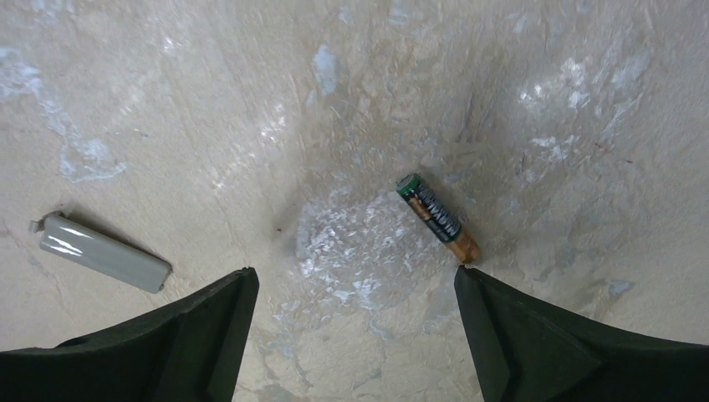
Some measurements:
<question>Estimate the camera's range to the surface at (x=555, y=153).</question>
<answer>12.9 cm</answer>
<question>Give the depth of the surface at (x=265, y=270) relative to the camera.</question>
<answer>17.3 cm</answer>
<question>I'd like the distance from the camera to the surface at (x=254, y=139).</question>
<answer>14.0 cm</answer>
